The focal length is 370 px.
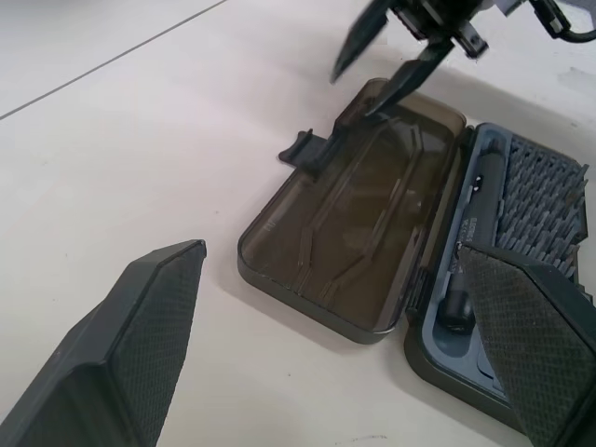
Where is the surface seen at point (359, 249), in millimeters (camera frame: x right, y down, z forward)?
(31, 12, 185)

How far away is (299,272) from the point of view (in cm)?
16.9

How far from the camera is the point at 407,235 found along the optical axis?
0.197 meters

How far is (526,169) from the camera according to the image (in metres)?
0.234

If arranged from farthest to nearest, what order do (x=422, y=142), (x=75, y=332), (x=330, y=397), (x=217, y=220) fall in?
(x=422, y=142) > (x=217, y=220) > (x=330, y=397) > (x=75, y=332)

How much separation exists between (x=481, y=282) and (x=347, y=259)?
9.4cm

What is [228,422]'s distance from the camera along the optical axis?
12.9cm

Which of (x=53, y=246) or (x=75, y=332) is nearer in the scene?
(x=75, y=332)

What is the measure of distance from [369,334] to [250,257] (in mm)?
62

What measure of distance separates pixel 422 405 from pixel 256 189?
0.132 meters

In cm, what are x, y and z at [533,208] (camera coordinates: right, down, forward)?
(13.5, -1.0, 21.0)

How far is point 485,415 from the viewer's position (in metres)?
0.149

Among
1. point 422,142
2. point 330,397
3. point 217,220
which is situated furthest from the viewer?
point 422,142

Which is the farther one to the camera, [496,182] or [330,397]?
[496,182]

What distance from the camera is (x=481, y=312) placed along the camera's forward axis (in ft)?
0.289

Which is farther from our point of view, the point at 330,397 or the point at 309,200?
the point at 309,200

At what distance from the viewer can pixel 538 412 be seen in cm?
6.7

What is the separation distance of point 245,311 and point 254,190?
72mm

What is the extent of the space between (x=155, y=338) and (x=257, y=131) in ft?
0.603

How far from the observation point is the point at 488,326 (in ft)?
0.280

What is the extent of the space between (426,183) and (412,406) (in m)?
0.132

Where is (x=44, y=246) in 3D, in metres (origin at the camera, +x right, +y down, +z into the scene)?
(-0.112, 0.009, 0.160)

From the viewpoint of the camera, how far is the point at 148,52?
10.59 inches
